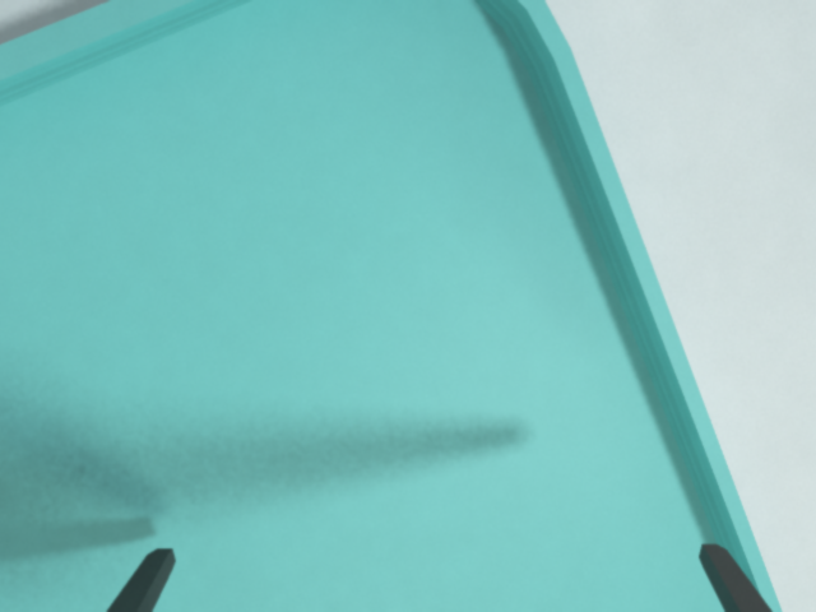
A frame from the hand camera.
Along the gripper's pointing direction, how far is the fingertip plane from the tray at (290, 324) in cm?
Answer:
2.5 centimetres
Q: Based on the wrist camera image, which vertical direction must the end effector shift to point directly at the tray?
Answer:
Up
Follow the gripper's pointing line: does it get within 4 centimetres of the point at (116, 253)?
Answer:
No
